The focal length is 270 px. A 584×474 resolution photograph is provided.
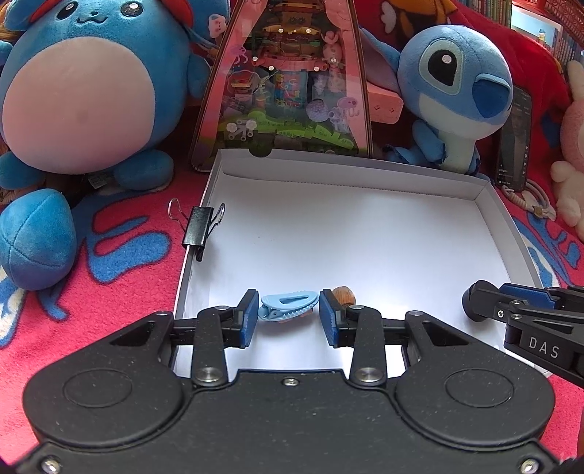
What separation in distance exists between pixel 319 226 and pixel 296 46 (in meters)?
0.15

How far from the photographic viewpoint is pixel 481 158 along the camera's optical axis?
0.32 meters

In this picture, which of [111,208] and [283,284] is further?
[111,208]

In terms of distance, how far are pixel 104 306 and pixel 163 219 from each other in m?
0.09

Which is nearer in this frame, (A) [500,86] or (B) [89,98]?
(B) [89,98]

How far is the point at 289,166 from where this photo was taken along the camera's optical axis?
9.59 inches

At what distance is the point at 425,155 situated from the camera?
25.1 cm

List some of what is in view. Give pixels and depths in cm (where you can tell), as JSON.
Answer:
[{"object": "pink toy house", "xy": [288, 80], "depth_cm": 20.6}, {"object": "shallow white box", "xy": [364, 175], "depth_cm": 25.1}, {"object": "light blue hair clip", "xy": [288, 303], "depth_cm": 15.6}, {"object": "small brown nut", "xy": [344, 294]}, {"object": "black binder clip", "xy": [199, 228], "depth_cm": 16.9}]

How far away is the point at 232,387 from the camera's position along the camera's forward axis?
0.181 feet

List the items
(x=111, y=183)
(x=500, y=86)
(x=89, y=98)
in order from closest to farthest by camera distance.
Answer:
(x=89, y=98) < (x=500, y=86) < (x=111, y=183)

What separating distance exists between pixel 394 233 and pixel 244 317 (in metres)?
0.17

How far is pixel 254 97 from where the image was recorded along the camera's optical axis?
215 millimetres

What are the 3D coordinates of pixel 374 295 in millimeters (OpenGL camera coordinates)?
(62, -49, -189)

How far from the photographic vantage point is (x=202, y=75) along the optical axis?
20.0 cm

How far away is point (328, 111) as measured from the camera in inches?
8.73

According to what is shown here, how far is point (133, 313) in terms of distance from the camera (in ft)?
0.52

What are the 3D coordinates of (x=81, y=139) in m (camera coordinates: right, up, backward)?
(-0.164, 0.071, -0.159)

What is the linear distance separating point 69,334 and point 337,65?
0.961 feet
